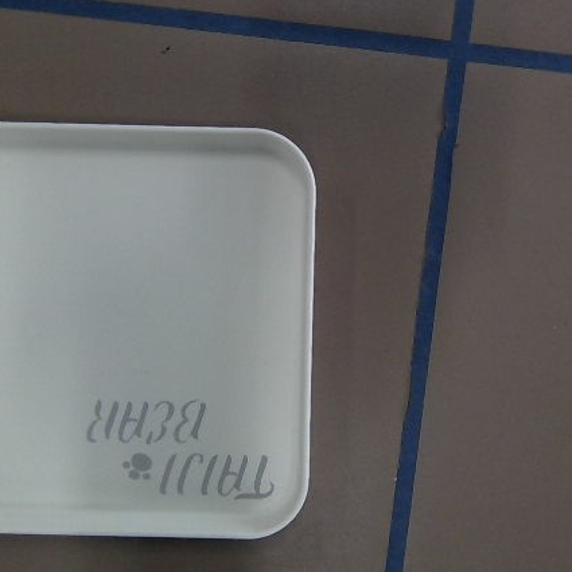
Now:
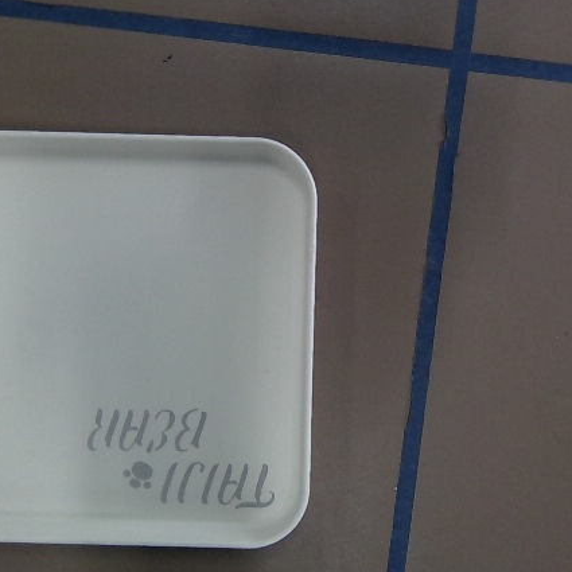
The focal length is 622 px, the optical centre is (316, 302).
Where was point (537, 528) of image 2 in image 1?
[536, 518]
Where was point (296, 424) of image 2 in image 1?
[295, 415]
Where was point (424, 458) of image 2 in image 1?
[423, 449]
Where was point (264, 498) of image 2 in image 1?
[263, 489]
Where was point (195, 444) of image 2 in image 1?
[194, 436]
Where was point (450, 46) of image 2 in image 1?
[448, 36]
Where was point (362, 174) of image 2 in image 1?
[361, 165]
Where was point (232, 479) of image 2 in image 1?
[231, 471]
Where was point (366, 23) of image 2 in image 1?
[364, 14]
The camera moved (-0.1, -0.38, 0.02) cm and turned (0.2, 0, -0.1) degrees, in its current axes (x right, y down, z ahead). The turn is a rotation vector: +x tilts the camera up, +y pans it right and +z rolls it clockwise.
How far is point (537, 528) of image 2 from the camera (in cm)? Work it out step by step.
In image 1: (536, 518)
Lens distortion: small
Without the rotation = (536, 518) rotated by (-0.2, 0, 0.1) degrees = (536, 521)
Disparity in y = 521 - 528 = -7 px, too small to triangulate
Depth by eye ≈ 35.8 cm
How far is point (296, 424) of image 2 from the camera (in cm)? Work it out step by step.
In image 1: (295, 415)
Lens distortion: small
Without the rotation = (295, 415) rotated by (-0.2, 0, 0.1) degrees = (295, 417)
Disparity in y = 417 - 424 = -7 px, too small to triangulate
Depth by eye ≈ 35.1 cm
